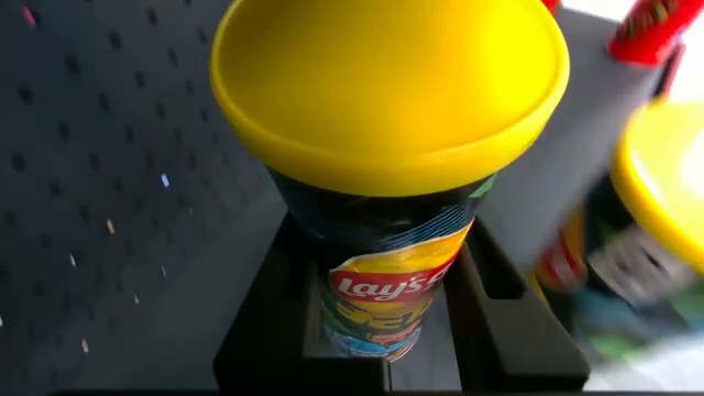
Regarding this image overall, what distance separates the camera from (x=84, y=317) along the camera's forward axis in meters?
0.264

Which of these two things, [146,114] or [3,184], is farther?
[146,114]

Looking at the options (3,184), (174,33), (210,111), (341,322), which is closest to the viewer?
(341,322)

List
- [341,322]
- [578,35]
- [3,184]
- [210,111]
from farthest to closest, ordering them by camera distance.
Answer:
[578,35]
[210,111]
[3,184]
[341,322]

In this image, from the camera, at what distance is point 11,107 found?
0.181 meters

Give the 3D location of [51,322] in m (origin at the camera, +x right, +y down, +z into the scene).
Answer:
(-0.210, 0.083, 0.246)

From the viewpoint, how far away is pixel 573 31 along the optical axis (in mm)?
475

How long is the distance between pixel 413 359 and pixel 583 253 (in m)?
0.172

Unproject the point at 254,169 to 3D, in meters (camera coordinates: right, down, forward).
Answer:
(-0.095, -0.033, 0.347)

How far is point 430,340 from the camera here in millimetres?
268

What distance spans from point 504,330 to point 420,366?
0.211 meters

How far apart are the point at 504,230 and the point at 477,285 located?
0.841ft

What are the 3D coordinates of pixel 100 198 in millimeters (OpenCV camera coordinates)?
(-170, -3, 238)

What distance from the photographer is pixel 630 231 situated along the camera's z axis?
0.100 metres

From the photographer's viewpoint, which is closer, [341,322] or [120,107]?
[341,322]

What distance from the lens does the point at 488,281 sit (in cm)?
8.4

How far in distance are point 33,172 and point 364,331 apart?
8.41 inches

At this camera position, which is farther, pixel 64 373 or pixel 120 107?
pixel 64 373

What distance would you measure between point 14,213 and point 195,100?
0.128 meters

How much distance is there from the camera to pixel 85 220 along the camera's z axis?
235mm

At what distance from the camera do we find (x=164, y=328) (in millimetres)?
291

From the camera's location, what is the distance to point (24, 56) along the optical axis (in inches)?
6.95
